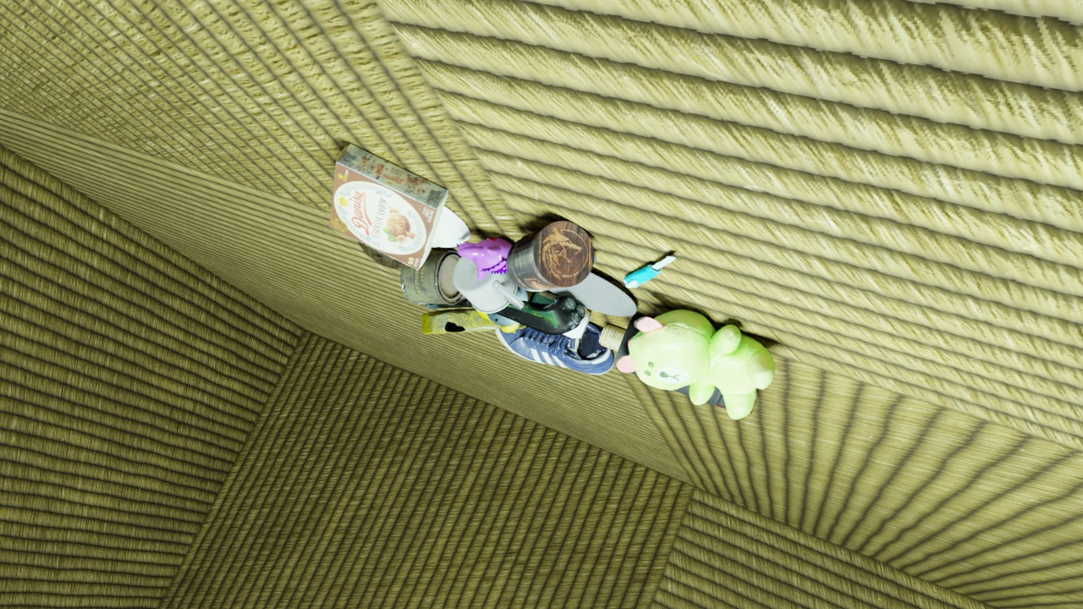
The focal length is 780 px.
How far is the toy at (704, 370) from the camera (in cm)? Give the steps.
Opposite edges: (634, 322), (773, 378)
Real size across the line of sight ~ 20.5 cm
Apparent size = sqrt((773 - 634)**2 + (378 - 322)**2) = 150 px
Distance = focal length * real size / apparent size = 780 * 20.5 / 150 = 106.6 cm
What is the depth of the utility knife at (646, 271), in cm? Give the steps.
Opposite edges: (625, 284), (675, 257)
Real size across the line of sight ~ 7.0 cm
Apparent size = sqrt((675 - 625)**2 + (284 - 257)**2) = 57 px
Distance = focal length * real size / apparent size = 780 * 7.0 / 57 = 95.8 cm
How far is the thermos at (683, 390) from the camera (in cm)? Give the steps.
Opposite edges: (614, 354), (724, 402)
Real size across the line of sight ~ 17.8 cm
Apparent size = sqrt((724 - 614)**2 + (402 - 354)**2) = 120 px
Distance = focal length * real size / apparent size = 780 * 17.8 / 120 = 115.7 cm
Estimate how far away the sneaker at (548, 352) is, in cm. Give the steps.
Opposite edges: (507, 348), (610, 349)
Real size across the line of sight ~ 18.2 cm
Apparent size = sqrt((610 - 507)**2 + (349 - 348)**2) = 103 px
Distance = focal length * real size / apparent size = 780 * 18.2 / 103 = 137.8 cm
